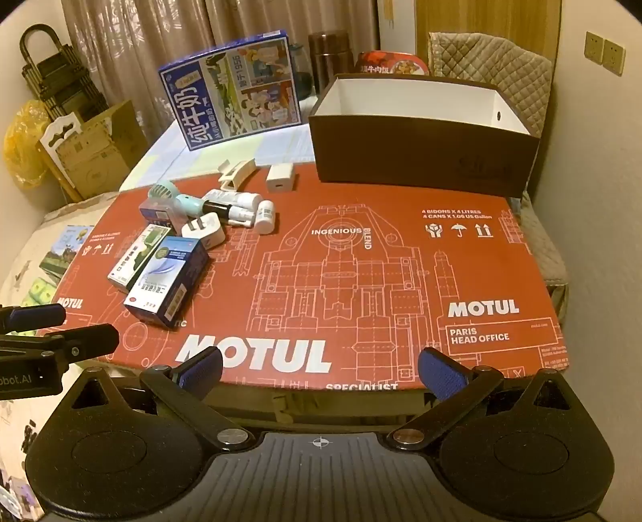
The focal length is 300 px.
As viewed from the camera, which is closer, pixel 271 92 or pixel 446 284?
pixel 446 284

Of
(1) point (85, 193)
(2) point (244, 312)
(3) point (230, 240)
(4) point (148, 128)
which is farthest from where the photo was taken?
(4) point (148, 128)

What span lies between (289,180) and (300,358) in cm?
28.8

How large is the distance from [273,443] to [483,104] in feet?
2.237

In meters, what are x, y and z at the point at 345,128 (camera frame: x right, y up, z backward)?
(0.036, 0.210, -0.386)

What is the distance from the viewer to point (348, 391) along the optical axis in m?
0.273

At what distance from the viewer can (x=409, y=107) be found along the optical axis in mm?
543

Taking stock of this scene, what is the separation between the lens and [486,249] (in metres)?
0.349

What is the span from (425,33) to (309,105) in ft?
1.350

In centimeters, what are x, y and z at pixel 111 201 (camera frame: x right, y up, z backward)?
(-94.7, 34.7, -110.1)

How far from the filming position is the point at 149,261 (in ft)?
1.177

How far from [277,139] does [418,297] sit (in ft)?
1.529

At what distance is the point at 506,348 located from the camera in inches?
10.53

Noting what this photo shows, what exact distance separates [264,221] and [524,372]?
0.367m

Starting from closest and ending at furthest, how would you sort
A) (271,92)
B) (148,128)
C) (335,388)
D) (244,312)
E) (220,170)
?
(335,388) → (244,312) → (220,170) → (271,92) → (148,128)

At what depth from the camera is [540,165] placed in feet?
2.749

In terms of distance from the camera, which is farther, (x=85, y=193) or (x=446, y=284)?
(x=85, y=193)

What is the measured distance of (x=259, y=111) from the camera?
1.909 ft

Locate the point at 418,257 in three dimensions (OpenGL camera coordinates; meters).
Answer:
(0.122, 0.025, -0.356)

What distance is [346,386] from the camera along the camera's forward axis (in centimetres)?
27.4

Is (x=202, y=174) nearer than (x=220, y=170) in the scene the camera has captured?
No

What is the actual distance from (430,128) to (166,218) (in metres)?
0.405

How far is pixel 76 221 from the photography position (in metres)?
1.070
